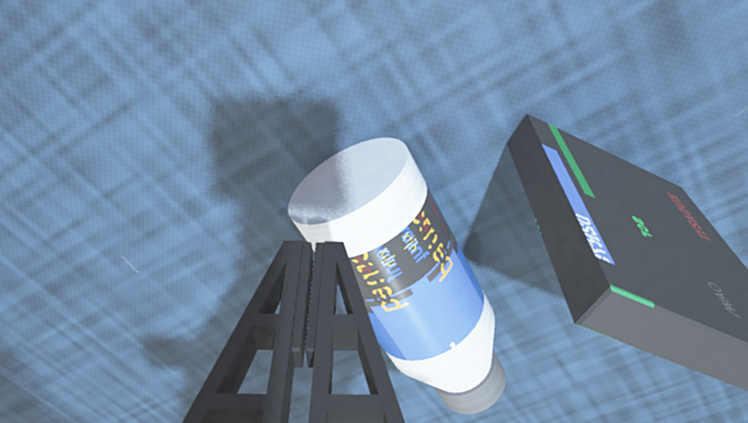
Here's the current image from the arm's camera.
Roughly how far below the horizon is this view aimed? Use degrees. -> approximately 56°
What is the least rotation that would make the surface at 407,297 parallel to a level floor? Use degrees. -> approximately 10°
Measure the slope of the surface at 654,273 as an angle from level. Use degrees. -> approximately 90°
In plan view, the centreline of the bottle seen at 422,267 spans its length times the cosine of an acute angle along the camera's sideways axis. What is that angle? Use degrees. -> approximately 63°
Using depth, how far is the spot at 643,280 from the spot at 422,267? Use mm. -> approximately 71 millimeters
